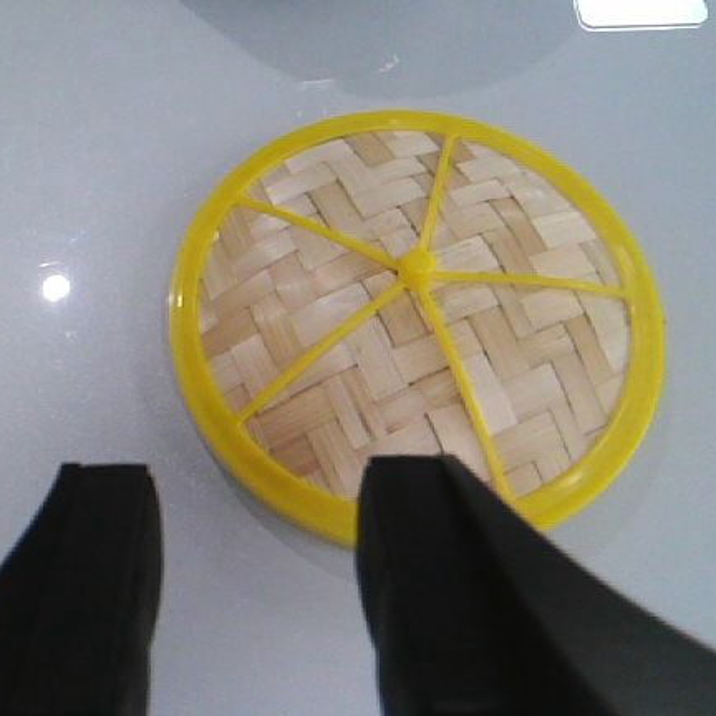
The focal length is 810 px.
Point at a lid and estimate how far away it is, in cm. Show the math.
Location: (416, 320)
Opposite edges: (171, 343), (658, 304)
Size in the image = √((658 - 171)² + (343 - 304)²) = 489 px
Real size ≈ 22.0 cm
Depth = focal length × real size / size in the image = 810 × 22.0 / 489 = 36.4 cm
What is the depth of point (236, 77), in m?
0.47
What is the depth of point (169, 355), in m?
0.39
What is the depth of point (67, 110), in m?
0.46
